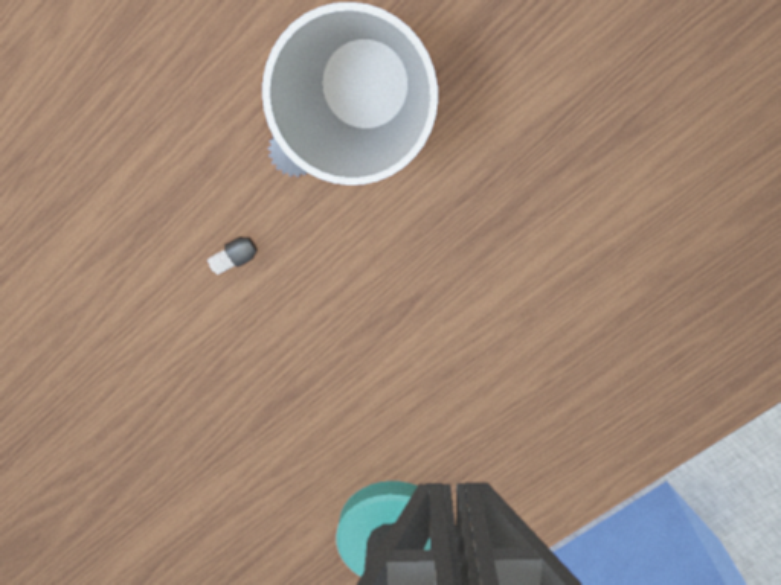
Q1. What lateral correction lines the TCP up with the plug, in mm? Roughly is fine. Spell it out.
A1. left: one hundred seventeen millimetres

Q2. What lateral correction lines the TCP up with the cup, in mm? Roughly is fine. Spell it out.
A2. left: thirty-eight millimetres

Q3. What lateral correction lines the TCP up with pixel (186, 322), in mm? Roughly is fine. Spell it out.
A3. left: one hundred fifty-nine millimetres

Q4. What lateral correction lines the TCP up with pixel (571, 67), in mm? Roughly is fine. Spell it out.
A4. right: ninety-seven millimetres

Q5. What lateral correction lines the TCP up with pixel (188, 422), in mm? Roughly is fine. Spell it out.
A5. left: one hundred sixty-eight millimetres

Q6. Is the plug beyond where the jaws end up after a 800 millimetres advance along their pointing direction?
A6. nope

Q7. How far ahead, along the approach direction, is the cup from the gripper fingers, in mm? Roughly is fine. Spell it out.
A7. three hundred thirty-nine millimetres

